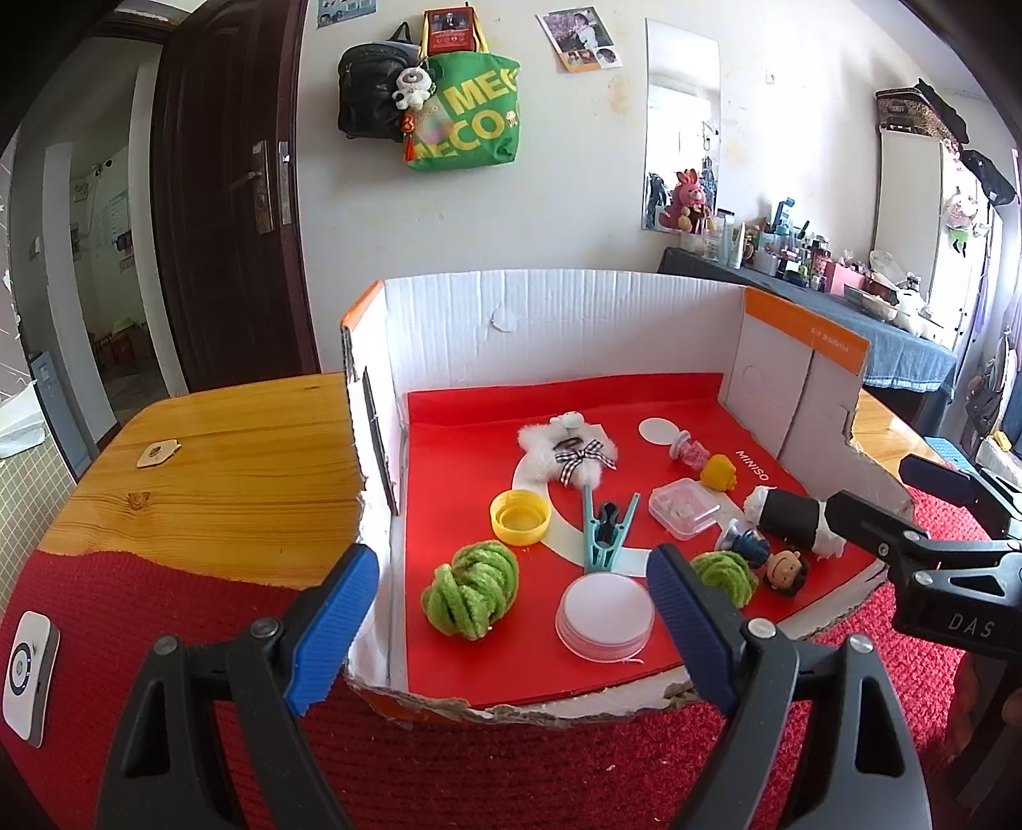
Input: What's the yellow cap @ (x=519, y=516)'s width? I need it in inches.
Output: My estimate is 1.2 in.
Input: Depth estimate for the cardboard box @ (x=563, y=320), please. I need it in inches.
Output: 10.2 in, roughly.
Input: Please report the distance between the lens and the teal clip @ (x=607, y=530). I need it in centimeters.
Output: 18.5 cm, roughly.
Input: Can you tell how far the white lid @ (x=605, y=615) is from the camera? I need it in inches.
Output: 5.4 in from the camera.
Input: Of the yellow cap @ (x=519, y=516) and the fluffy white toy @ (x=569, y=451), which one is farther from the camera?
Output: I'd go with the fluffy white toy.
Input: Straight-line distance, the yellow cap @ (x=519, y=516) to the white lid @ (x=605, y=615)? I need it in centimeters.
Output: approx 7.8 cm
